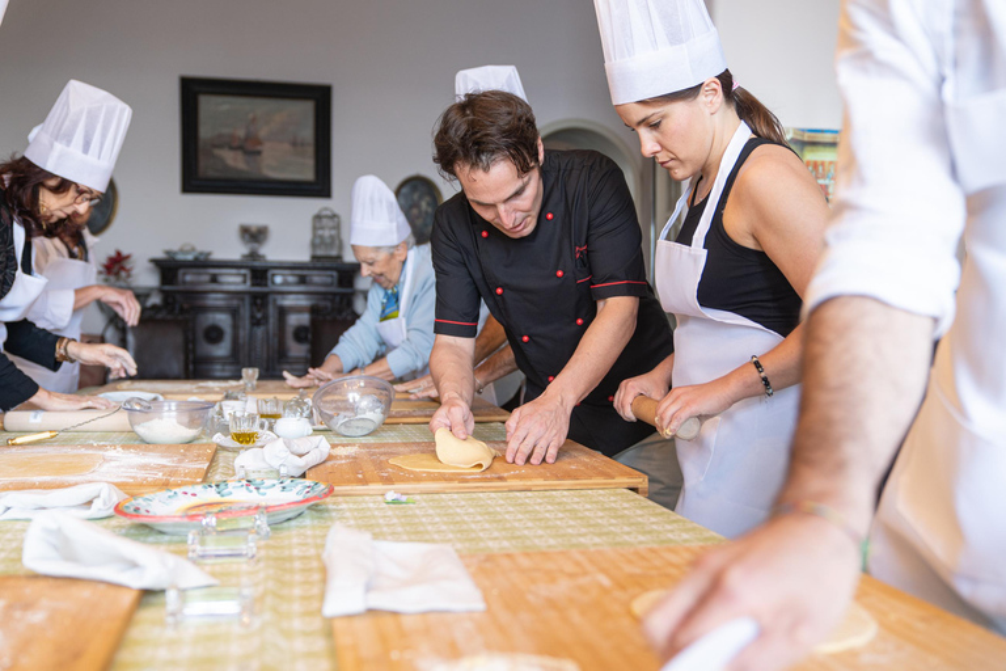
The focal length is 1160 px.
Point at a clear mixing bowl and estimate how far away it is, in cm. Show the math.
Position in the image: (168, 420)
Edge pixels: (130, 418), (206, 421)
Size in pixels = sqrt((206 - 130)**2 + (421 - 418)**2) = 76 px
Actual size ~ 14.3 cm
Distance = focal length * actual size / size in pixels = 1160 * 14.3 / 76 = 218.3 cm
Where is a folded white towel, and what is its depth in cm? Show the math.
Position in the image: (102, 555)
Edge pixels: (26, 536), (215, 583)
Size in pixels = sqrt((215 - 26)**2 + (583 - 536)**2) = 195 px
Actual size ~ 21.5 cm
Distance = focal length * actual size / size in pixels = 1160 * 21.5 / 195 = 127.9 cm
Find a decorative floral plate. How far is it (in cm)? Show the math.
Position in the image: (223, 502)
Edge pixels: (115, 513), (330, 492)
Size in pixels = sqrt((330 - 115)**2 + (513 - 492)**2) = 216 px
Actual size ~ 29.5 cm
Distance = focal length * actual size / size in pixels = 1160 * 29.5 / 216 = 158.4 cm
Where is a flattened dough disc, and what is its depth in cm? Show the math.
Position in the image: (831, 645)
Edge pixels: (632, 603), (875, 634)
Size in pixels = sqrt((875 - 632)**2 + (634 - 603)**2) = 245 px
Actual size ~ 24.2 cm
Distance = focal length * actual size / size in pixels = 1160 * 24.2 / 245 = 114.6 cm
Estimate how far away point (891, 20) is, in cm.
114.7
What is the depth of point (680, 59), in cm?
196.3
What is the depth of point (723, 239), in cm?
198.9
